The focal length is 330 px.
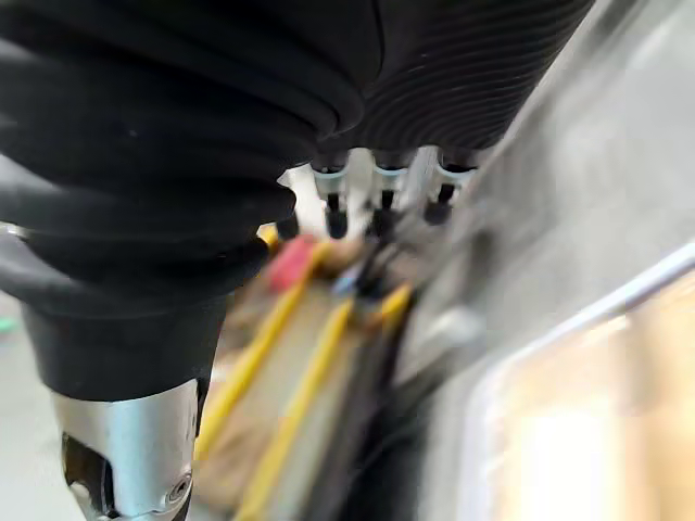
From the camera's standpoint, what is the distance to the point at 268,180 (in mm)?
64

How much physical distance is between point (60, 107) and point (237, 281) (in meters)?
0.037

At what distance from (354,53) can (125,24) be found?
1.18 inches

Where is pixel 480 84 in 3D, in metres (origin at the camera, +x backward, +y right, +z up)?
(-0.064, 0.028, 0.037)

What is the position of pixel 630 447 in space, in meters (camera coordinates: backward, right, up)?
(-0.209, 0.190, -0.113)

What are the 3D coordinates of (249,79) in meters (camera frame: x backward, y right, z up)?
(-0.046, -0.012, 0.027)

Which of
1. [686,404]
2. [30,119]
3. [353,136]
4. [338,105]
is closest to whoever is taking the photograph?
[30,119]

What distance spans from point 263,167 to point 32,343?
0.158ft

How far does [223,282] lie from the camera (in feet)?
0.204

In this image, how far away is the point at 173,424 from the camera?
0.217 ft

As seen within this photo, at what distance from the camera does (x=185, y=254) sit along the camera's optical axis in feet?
0.190

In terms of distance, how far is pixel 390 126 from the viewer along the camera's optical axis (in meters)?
0.079

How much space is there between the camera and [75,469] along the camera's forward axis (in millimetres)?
60

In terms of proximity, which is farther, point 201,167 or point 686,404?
point 686,404

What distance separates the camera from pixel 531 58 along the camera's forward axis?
0.198 feet

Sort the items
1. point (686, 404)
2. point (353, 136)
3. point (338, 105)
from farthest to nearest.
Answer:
1. point (686, 404)
2. point (353, 136)
3. point (338, 105)

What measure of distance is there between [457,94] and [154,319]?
0.236 ft

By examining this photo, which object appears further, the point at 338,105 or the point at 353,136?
the point at 353,136

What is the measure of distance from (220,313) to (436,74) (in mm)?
63

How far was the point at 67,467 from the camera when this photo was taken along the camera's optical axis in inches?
2.35

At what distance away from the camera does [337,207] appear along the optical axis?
0.460 ft

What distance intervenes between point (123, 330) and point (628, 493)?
0.938ft

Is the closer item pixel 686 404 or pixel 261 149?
pixel 261 149
